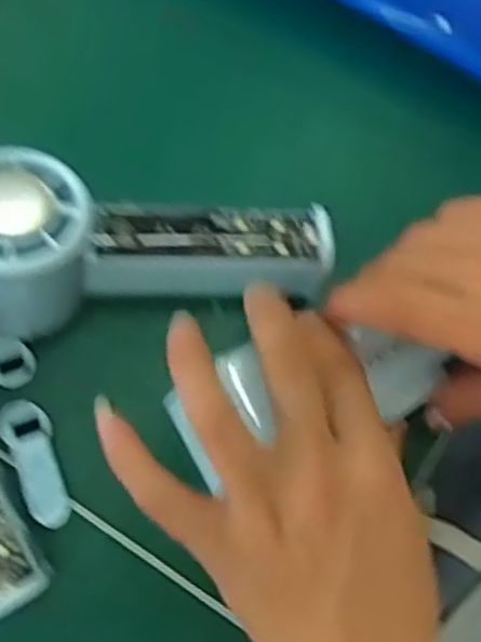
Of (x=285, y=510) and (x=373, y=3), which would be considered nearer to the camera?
(x=285, y=510)

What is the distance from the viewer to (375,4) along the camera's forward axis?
1.165 ft

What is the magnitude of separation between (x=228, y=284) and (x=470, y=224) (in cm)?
9.8

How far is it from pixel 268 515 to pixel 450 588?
0.169m

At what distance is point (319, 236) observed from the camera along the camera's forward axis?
32.1cm

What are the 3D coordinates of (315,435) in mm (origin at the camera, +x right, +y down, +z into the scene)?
(25, 38, 263)

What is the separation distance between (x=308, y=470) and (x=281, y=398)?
0.026 meters

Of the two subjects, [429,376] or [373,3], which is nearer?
[429,376]

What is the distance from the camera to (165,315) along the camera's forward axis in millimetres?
348

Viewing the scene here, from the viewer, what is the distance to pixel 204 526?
253 mm

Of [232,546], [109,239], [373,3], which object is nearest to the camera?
[232,546]

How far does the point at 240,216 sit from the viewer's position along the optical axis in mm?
319

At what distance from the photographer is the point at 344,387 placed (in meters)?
0.275

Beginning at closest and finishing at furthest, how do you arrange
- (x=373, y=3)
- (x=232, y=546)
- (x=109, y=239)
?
(x=232, y=546) < (x=109, y=239) < (x=373, y=3)

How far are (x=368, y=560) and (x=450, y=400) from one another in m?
0.083

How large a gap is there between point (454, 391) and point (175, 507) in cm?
12.5

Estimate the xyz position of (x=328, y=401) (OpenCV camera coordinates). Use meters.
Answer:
(0.030, 0.028, 0.270)

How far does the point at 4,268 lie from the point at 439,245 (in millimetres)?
161

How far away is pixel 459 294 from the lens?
272 mm

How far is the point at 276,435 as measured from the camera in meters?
0.260

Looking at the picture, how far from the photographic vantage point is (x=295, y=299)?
33.8 cm

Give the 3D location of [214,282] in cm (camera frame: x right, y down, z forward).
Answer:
(-1.1, -1.6, 32.0)

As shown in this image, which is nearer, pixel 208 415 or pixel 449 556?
pixel 208 415
